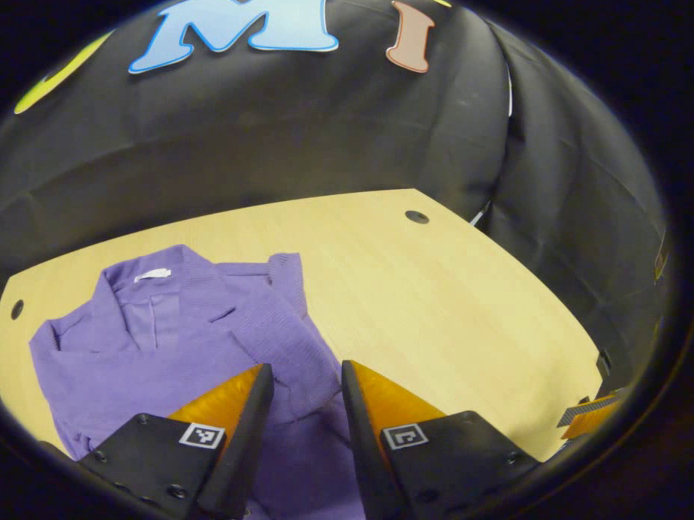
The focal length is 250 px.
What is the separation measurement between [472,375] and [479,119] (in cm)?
75.2

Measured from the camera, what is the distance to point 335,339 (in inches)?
9.60

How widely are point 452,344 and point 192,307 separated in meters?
0.311

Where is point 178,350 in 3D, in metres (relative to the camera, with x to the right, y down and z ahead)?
(-0.162, 0.102, 0.177)

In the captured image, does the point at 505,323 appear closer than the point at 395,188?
Yes

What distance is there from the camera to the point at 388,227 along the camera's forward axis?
1.556 ft

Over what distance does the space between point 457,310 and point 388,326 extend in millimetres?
116

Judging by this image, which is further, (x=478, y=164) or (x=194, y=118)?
(x=478, y=164)

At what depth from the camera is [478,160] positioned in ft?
2.111

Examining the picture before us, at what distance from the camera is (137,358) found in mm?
153

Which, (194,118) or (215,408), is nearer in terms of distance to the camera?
(215,408)

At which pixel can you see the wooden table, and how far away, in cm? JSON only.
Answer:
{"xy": [431, 307], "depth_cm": 30.8}

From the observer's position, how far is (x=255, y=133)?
0.351m

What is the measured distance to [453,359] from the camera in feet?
0.792

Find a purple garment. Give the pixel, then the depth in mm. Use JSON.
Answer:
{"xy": [168, 345], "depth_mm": 181}

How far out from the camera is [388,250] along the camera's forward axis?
40.5cm

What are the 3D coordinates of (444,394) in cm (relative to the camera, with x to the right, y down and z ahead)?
(10.9, 15.7, 20.1)

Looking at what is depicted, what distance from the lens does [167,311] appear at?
0.717 feet

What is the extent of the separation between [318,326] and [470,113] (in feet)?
2.449
